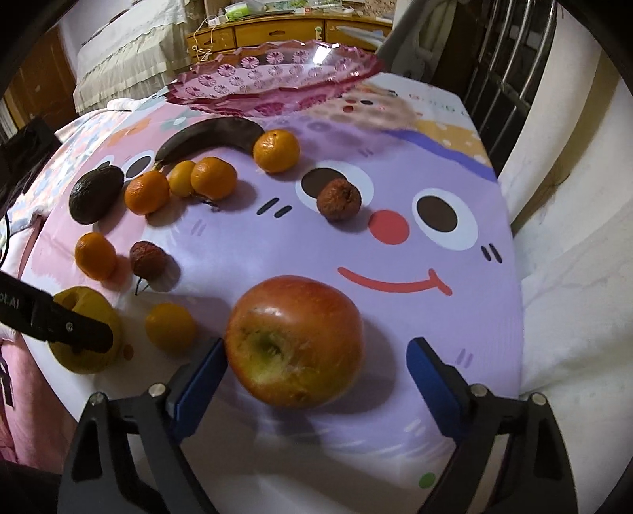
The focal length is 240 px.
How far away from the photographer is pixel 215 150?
22.4cm

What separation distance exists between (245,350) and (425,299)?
0.121 meters

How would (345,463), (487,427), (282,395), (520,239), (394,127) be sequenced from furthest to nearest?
(394,127), (520,239), (345,463), (282,395), (487,427)

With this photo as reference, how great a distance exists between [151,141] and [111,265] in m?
0.217

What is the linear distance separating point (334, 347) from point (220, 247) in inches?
4.83

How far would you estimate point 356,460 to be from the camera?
0.112 metres

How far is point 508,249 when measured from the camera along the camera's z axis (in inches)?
6.82

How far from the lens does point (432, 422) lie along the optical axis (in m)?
0.120

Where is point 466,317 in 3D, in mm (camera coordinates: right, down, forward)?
(107, 32, 148)

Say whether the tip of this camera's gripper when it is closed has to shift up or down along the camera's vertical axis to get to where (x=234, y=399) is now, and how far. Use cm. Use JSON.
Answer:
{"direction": "down", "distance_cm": 4.2}

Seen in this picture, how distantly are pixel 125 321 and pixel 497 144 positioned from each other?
71.0 cm

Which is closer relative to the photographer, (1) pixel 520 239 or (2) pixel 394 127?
(1) pixel 520 239

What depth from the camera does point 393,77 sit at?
0.336 m

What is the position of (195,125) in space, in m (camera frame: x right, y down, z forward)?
(-0.136, -0.165, 0.208)

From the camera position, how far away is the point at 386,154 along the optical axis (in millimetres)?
218

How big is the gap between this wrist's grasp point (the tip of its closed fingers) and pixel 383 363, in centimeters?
4.5

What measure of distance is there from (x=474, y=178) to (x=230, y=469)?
0.338 meters

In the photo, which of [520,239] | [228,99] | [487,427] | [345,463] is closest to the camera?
[487,427]

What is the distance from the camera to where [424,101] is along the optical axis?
0.957 ft

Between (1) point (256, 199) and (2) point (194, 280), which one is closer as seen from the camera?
(2) point (194, 280)

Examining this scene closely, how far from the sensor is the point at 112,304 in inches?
5.94

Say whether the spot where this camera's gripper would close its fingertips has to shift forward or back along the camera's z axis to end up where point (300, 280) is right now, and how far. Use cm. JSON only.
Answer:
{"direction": "back", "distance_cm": 2.0}

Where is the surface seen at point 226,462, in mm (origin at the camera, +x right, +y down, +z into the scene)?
(-57, 120, 109)

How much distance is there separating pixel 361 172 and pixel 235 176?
0.362 ft

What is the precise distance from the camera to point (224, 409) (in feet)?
0.409

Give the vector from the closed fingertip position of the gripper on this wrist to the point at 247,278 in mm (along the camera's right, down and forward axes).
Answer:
(-49, -32, 32)

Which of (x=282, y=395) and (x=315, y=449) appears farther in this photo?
(x=315, y=449)
